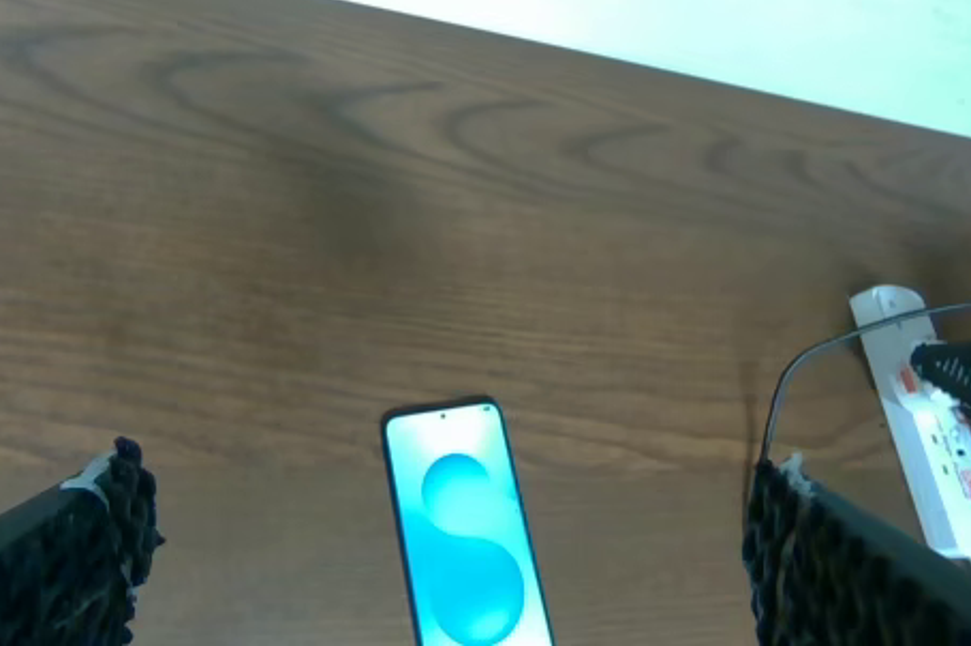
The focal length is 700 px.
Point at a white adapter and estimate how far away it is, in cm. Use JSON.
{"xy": [967, 535], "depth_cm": 48.9}
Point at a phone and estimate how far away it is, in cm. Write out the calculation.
Location: (478, 602)
Edges: (401, 539), (525, 517)
Size in the image = √((525 − 401)² + (539 − 517)²) = 126 px
Real size ≈ 7.5 cm
Distance from the camera = focal length × real size / size in the image = 700 × 7.5 / 126 = 41.7 cm
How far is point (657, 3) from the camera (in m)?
0.564
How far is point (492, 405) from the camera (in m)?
0.432
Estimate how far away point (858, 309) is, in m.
0.573
